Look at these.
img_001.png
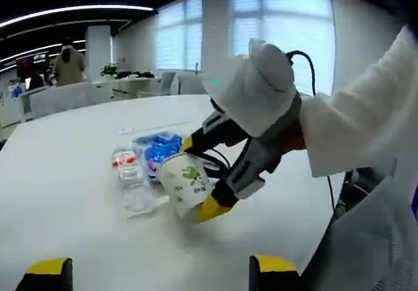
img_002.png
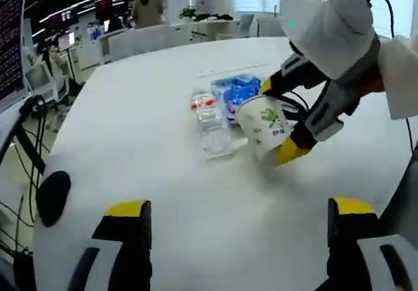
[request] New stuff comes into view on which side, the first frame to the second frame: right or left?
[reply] left
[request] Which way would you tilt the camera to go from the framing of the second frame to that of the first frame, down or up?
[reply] up
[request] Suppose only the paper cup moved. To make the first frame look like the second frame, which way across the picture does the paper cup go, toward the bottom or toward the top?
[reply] toward the top
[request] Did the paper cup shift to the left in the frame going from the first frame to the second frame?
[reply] no
